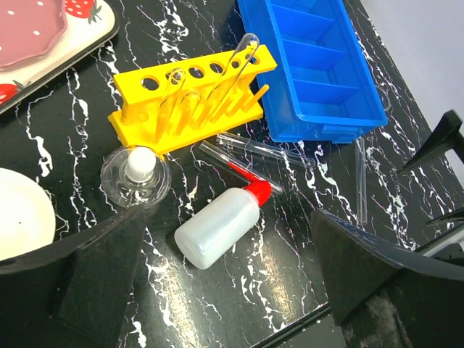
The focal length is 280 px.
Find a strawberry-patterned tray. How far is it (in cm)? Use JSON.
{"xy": [83, 25], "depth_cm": 40.9}
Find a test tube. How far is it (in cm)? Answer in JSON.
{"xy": [228, 139], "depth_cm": 44.4}
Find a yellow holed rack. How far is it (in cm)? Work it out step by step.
Pixel: (134, 122)
Edges: (185, 60), (202, 139)
Size in pixels = √((202 − 185)² + (139 − 60)²) = 81 px
Real size ≈ 11.3 cm
Depth = focal length × real size ÷ size in pixels = 280 × 11.3 ÷ 81 = 39.1 cm
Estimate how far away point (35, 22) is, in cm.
37.1
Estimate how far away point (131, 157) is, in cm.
27.5
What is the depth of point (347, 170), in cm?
53.2
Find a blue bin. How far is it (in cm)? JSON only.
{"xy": [321, 97], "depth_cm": 53.4}
